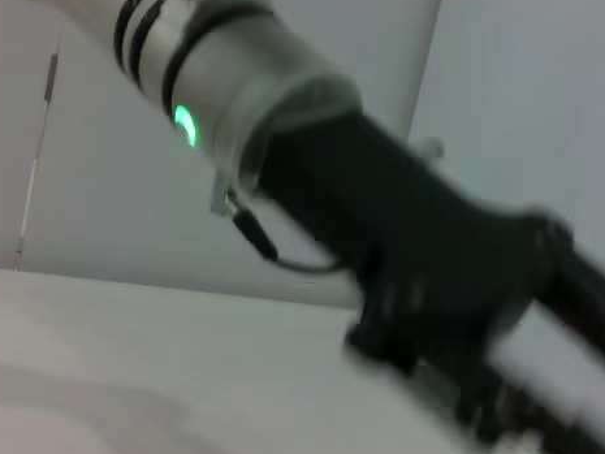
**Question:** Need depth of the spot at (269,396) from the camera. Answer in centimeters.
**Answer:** 62.1 centimeters.

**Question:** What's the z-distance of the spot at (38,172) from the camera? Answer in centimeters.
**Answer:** 76.5 centimeters.

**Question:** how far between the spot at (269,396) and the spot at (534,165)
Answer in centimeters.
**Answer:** 31.9 centimeters.

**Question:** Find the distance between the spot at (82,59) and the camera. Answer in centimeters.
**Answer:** 75.6 centimeters.

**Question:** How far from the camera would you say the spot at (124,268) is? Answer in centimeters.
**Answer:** 82.7 centimeters.

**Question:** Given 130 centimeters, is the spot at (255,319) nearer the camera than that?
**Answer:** Yes.

